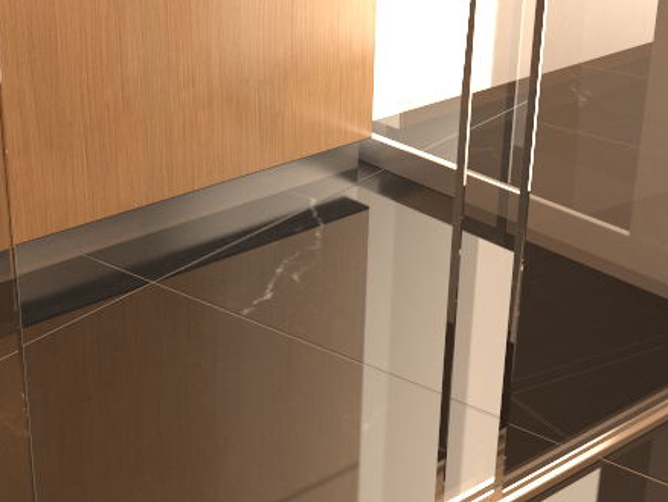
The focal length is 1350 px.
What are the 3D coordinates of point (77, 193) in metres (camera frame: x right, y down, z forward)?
(-0.58, -0.13, 3.02)

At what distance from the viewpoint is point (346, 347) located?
2784 mm

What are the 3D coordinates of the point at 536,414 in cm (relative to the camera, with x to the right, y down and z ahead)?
(33, 27, 227)

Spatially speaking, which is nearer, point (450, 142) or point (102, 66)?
point (102, 66)

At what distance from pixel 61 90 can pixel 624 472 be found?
141 cm

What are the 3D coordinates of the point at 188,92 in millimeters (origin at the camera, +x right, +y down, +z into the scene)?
(-340, -370, 3142)

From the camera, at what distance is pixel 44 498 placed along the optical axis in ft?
7.47

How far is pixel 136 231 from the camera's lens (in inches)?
128

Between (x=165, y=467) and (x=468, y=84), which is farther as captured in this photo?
(x=165, y=467)

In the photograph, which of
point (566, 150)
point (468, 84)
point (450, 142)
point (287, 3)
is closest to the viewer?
point (468, 84)

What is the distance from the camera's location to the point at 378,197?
3511mm

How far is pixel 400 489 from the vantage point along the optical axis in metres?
2.33

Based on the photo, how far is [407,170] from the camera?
3617 mm

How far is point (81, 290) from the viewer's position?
2.99 metres

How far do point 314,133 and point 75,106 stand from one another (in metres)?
0.74

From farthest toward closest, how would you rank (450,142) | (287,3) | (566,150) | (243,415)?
(450,142)
(287,3)
(243,415)
(566,150)

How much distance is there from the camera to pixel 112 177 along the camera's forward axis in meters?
3.07

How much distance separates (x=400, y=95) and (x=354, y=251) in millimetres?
565

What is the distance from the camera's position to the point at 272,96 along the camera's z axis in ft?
10.9

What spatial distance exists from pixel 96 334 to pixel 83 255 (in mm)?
395

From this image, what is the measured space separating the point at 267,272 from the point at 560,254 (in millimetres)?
1065

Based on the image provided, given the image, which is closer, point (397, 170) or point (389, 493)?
point (389, 493)

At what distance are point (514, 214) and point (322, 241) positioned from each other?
47.2 inches
